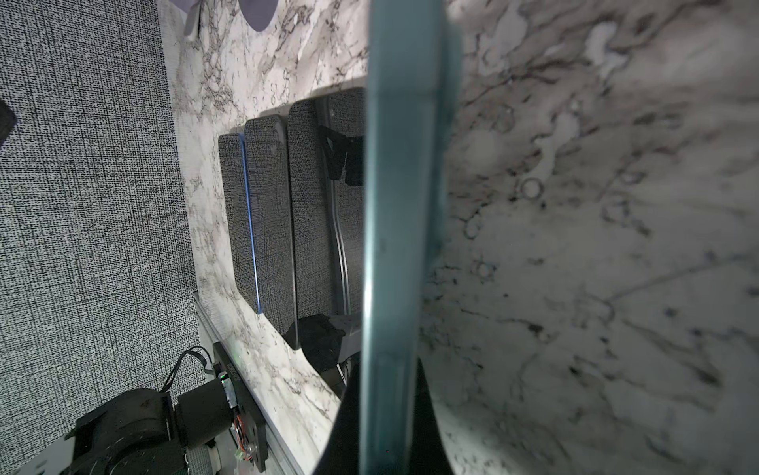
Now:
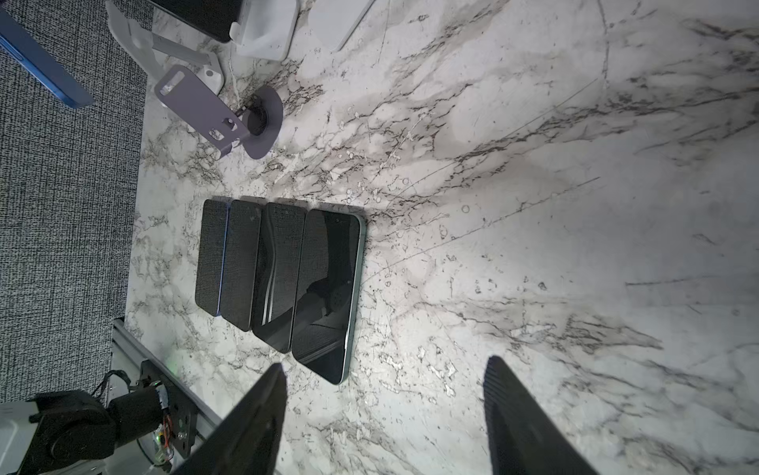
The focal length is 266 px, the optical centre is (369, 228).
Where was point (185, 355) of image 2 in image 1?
[243, 349]
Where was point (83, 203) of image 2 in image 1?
[134, 175]
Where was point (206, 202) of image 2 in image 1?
[220, 142]
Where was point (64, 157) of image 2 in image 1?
[102, 125]
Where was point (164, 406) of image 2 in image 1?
[232, 405]
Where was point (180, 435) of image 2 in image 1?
[250, 446]
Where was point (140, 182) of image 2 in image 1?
[178, 141]
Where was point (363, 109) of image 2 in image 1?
out of view
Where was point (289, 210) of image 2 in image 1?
[330, 101]
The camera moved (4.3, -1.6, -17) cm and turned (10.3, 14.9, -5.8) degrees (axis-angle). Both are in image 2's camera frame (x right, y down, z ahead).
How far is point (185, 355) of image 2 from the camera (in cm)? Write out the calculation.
In image 1: (243, 349)
Lens distortion: small
Without the rotation = (243, 349) rotated by (-10.3, -14.9, 5.8) degrees = (101, 424)
Disparity in x = 101 - 185 = -84 px
Pixels from centre = 101 - 369 = -268 px
Depth = (focal length · move right - pixels from centre · move ahead) / disparity = (266 · 4.3 - (-268) · (-17)) / (-84) = (1143.8 - 4556) / (-84) = -3412.2 / (-84) = 40.6 cm
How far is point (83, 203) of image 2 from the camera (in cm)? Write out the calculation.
In image 1: (134, 175)
Lens distortion: small
Without the rotation = (134, 175) rotated by (-10.3, -14.9, 5.8) degrees = (-10, 180)
Disparity in x = -10 - 83 = -93 px
Pixels from centre = -10 - 369 = -379 px
Depth = (focal length · move right - pixels from centre · move ahead) / disparity = (266 · 4.3 - (-379) · (-17)) / (-93) = (1143.8 - 6443) / (-93) = -5299.2 / (-93) = 57.0 cm
